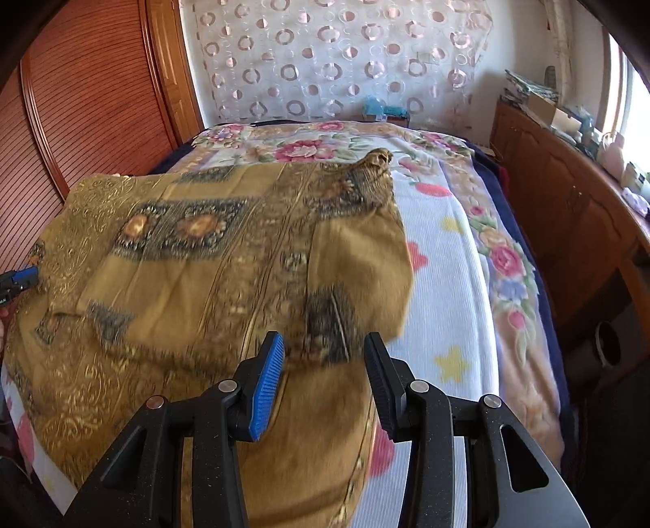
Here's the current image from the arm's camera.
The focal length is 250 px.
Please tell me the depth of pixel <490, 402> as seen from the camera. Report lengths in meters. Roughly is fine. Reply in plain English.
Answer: That's 0.06 m.
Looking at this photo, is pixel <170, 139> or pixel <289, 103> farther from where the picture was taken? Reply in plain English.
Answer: That's pixel <289, 103>.
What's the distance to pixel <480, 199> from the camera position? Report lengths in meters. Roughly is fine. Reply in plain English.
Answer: Looks like 0.77 m.
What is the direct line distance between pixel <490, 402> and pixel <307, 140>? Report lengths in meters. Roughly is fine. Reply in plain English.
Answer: Somewhere around 1.23 m.
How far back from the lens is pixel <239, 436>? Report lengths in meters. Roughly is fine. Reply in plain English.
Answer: That's 0.06 m.
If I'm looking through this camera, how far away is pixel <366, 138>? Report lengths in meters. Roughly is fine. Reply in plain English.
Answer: About 1.05 m.
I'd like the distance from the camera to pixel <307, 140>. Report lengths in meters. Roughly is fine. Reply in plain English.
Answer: It's about 1.07 m away.
